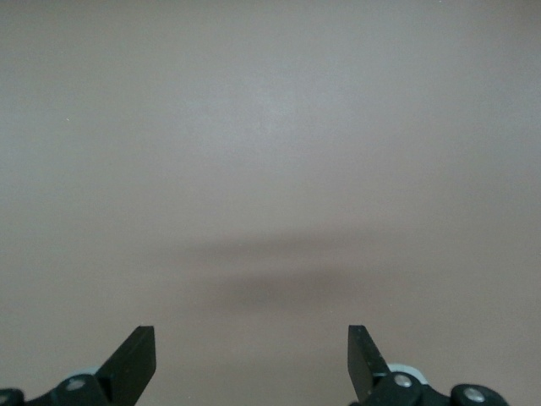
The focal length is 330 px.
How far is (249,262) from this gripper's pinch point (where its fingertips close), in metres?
0.408

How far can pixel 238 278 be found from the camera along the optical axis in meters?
0.573

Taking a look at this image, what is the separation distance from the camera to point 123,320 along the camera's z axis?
585 millimetres

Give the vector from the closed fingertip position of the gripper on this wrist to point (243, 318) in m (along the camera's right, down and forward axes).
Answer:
(-0.042, 0.137, 0.419)

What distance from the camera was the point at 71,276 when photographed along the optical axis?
57.5 cm

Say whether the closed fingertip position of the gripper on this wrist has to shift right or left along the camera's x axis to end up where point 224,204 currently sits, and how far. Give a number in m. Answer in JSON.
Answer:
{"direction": "left", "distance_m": 0.072}

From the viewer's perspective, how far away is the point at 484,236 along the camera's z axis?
562 millimetres

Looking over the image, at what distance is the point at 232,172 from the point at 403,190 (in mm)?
291

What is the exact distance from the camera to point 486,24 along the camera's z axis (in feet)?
1.698

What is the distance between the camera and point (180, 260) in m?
0.570

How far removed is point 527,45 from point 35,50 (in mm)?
789

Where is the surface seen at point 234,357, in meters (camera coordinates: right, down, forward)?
(-0.070, 0.274, 0.593)

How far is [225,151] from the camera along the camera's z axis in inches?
21.45

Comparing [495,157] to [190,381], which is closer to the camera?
[495,157]

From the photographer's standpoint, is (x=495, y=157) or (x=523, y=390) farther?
(x=523, y=390)

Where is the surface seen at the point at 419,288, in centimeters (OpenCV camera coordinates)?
(25.8, 14.5, 57.4)

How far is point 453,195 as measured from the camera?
1.814 ft

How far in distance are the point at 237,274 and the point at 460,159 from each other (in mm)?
424

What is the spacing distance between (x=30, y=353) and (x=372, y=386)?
2.321 feet

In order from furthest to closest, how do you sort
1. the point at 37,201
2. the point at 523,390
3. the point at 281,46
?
the point at 523,390
the point at 37,201
the point at 281,46

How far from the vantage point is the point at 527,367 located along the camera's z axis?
1.943 ft

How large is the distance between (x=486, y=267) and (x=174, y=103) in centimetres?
60.3

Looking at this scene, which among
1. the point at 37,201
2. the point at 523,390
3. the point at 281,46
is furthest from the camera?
the point at 523,390

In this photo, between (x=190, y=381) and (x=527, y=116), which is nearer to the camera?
(x=527, y=116)

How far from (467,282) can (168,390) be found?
57.5cm

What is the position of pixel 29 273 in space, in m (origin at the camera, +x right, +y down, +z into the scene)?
(-0.431, 0.118, 0.574)

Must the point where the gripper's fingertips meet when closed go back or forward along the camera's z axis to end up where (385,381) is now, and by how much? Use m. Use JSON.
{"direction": "back", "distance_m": 0.058}
